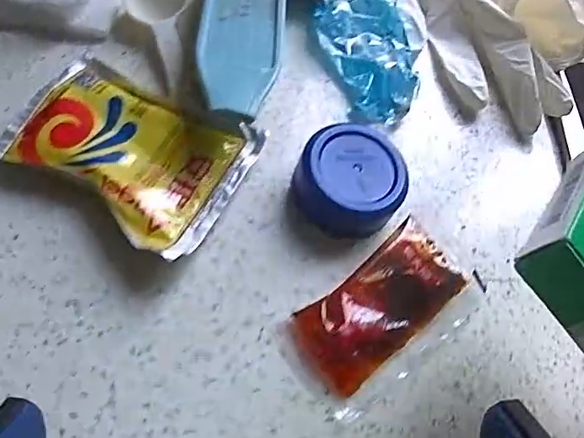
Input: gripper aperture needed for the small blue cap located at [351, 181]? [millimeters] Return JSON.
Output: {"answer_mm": 41}
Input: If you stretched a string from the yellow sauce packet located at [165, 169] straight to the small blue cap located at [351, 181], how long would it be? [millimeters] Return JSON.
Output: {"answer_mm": 70}
